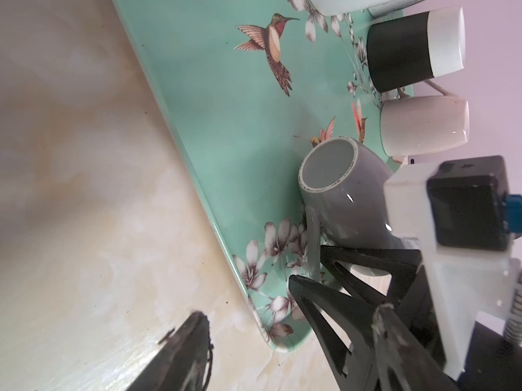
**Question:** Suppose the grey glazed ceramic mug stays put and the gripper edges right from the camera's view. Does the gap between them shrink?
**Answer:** yes

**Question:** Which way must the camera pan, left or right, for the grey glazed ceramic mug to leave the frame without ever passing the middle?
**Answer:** left

